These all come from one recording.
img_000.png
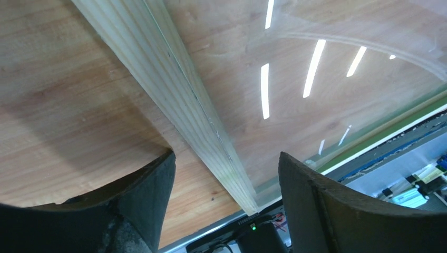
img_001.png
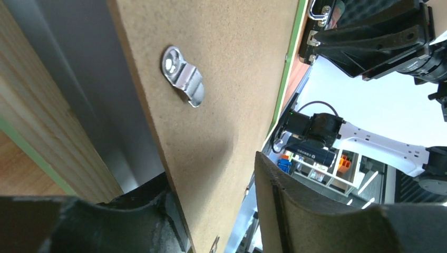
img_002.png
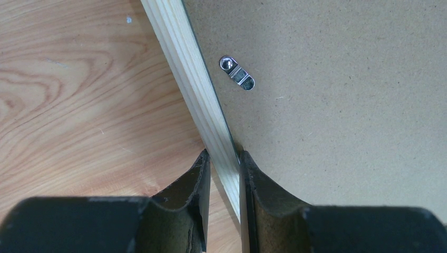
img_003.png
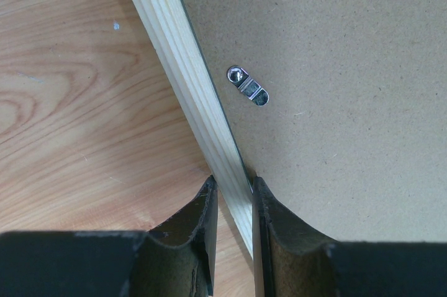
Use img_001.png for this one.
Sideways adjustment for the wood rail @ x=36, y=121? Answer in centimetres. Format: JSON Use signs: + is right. {"right_cm": -6.9}
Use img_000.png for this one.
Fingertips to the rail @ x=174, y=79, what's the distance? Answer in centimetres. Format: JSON {"estimate_cm": 6.4}
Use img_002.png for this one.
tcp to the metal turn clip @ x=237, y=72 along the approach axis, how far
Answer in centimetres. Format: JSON {"estimate_cm": 2.4}
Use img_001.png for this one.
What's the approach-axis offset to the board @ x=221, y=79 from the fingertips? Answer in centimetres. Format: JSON {"estimate_cm": 1.0}
